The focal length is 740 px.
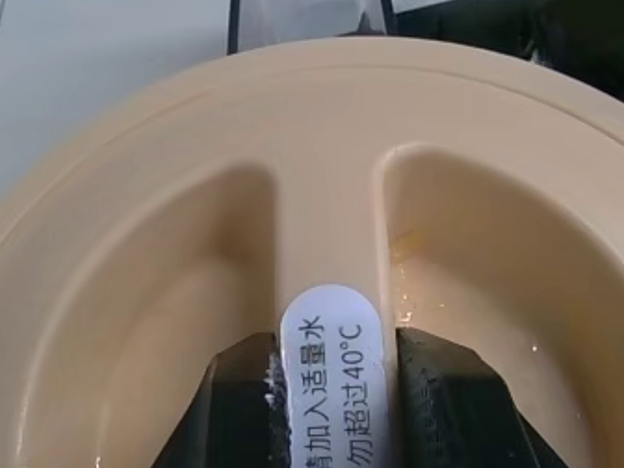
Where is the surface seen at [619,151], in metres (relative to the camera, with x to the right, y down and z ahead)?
(0.046, -0.012, 0.115)

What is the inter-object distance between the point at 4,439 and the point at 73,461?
0.034 feet

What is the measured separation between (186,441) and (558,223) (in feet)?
0.21

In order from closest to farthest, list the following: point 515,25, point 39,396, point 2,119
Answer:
point 39,396 < point 515,25 < point 2,119

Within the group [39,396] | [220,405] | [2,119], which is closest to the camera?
[220,405]

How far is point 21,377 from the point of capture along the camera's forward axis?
3.88 inches

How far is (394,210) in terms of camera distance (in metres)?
0.12

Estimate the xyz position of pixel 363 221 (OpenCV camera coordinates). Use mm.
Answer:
(7, -2, 103)

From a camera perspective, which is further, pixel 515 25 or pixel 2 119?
pixel 2 119

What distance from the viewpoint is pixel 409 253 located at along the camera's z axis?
12.0cm

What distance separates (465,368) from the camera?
0.268ft

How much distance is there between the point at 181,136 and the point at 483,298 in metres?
0.05

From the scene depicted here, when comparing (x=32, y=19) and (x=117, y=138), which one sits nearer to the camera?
(x=117, y=138)

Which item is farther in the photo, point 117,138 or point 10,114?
point 10,114

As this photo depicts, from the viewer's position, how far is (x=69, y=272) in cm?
10.6

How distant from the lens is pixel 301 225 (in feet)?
0.34

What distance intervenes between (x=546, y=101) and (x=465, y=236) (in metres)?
0.03

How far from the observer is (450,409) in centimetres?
7.4

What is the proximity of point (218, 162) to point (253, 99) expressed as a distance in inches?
0.56

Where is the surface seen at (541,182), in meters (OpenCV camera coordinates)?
(0.033, -0.007, 0.110)

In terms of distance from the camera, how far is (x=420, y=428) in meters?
0.08

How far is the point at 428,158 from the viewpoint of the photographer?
0.368 ft
